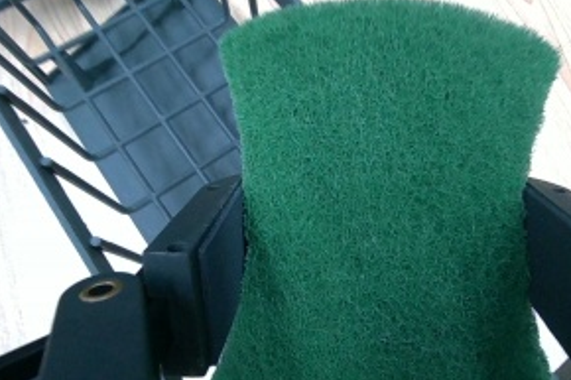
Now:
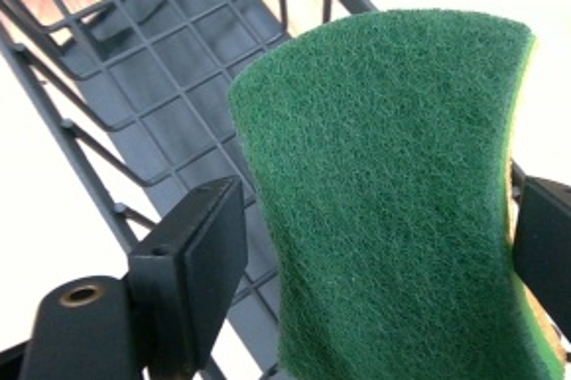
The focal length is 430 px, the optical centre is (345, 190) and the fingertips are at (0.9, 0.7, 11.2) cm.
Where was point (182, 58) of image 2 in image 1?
[164, 85]
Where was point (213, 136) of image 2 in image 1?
[193, 163]
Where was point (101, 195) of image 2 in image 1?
[77, 231]
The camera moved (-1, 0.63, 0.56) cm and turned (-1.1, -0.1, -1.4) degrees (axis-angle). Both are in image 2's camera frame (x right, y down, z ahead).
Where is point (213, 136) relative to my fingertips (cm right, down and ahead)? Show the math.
In image 1: (193, 163)
Lens distortion: small
Corrected for the turn = (193, 163) rotated by (1.1, 0.1, 1.4) degrees = (194, 151)
Parallax in x = 194 - 213 = -19 px
Pixels from centre = 194 - 345 = -151 px
Depth = (focal length * move right - pixels from centre * move ahead) / parallax = (430 * (-1) - (-151) * 0.56) / (-19) = (-430 - (-84.56)) / (-19) = -345.44 / (-19) = 18.2 cm
Right of the camera = (x - centre x) * depth / focal length = (213 - 345) * 18.2 / 430 = -5.6 cm
Down from the camera = (y - centre y) * depth / focal length = (136 - 190) * 18.2 / 430 = -2.3 cm
From the fingertips = (right, down, depth) - fingertips = (-5.6, -2.3, 18.2) - (0.9, 0.7, 11.2) = (-6.5, -3.0, 7.0) cm
Between the fingers? no
